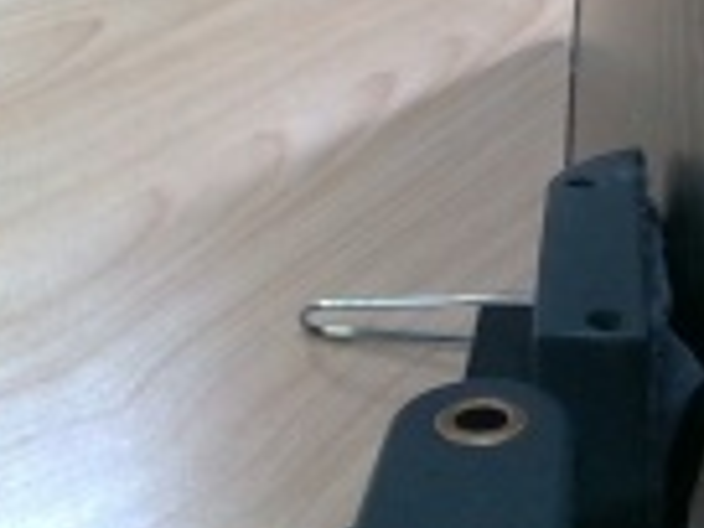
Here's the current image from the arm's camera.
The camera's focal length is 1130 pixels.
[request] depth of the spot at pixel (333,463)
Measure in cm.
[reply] 30 cm
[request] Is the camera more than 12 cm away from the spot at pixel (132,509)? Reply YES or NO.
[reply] YES
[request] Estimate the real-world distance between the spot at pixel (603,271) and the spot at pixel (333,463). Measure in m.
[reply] 0.22 m
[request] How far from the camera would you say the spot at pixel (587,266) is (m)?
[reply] 0.09 m
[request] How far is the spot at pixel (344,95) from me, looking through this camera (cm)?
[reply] 37 cm
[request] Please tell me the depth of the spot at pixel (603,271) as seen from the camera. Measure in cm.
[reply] 9 cm
